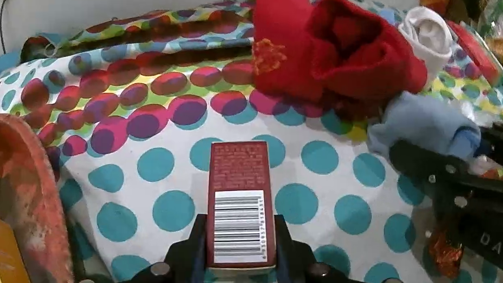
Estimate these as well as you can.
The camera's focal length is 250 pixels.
Is the right half of the image free of the part of the basket located at (48,183)? Yes.
Bucketing x into two bins where bin 0 is the left half, which does the part of the basket located at (48,183) fall in, column 1 or column 0? Column 0.
